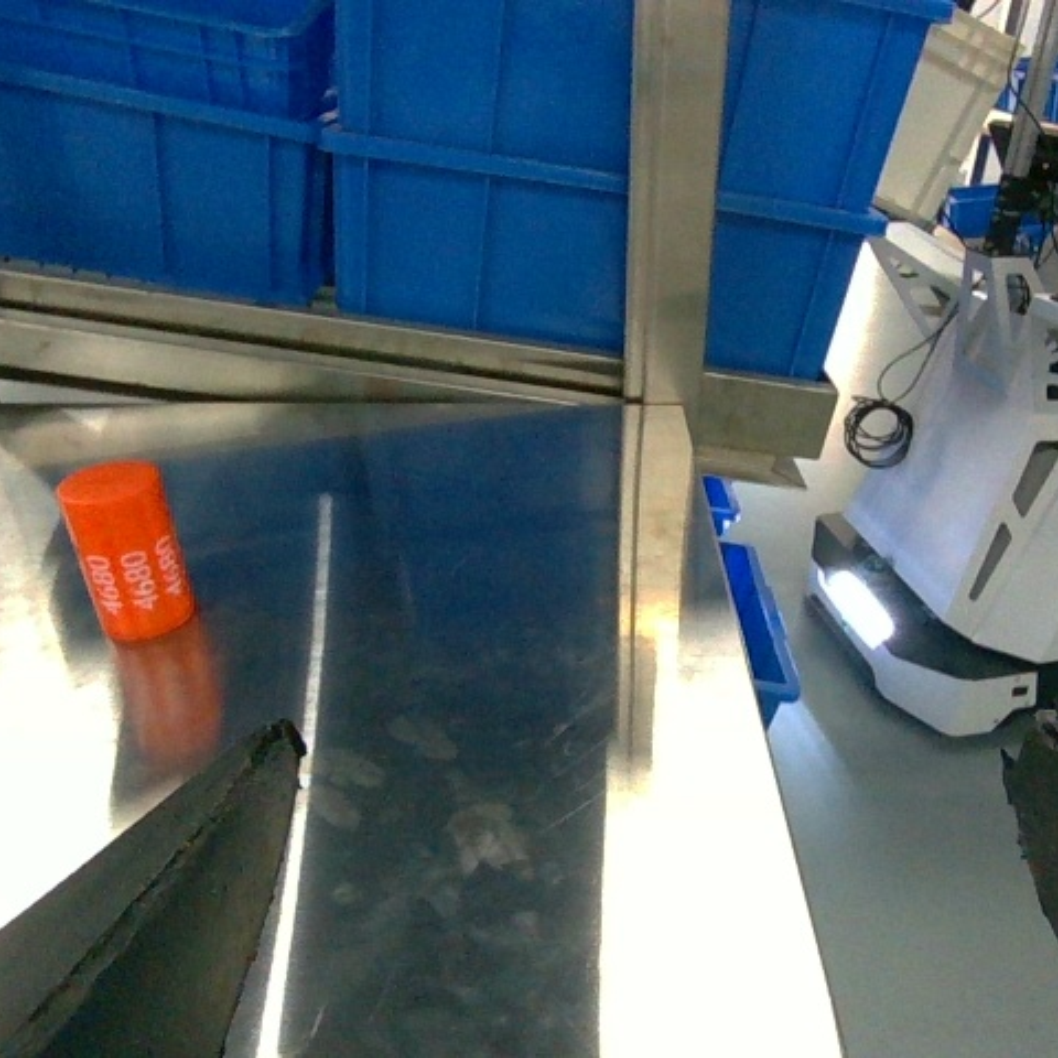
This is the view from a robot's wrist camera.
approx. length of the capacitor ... 9.4 cm
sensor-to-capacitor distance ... 43.3 cm
